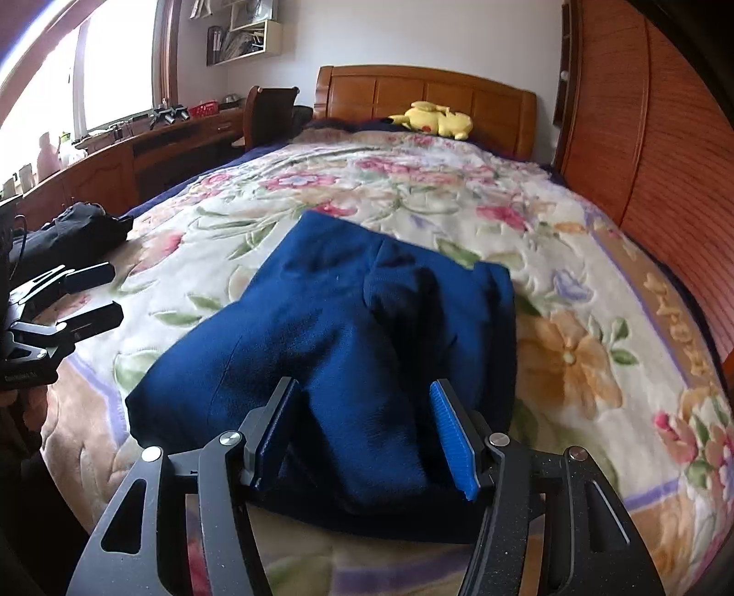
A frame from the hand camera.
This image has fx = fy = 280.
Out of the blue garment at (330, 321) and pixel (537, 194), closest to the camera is the blue garment at (330, 321).
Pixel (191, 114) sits 1245 millimeters from the camera.
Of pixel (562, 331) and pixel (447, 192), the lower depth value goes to pixel (562, 331).
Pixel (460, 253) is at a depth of 410 millimeters.
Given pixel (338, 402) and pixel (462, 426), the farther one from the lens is pixel (338, 402).
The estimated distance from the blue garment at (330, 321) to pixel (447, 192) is 620 millimeters.
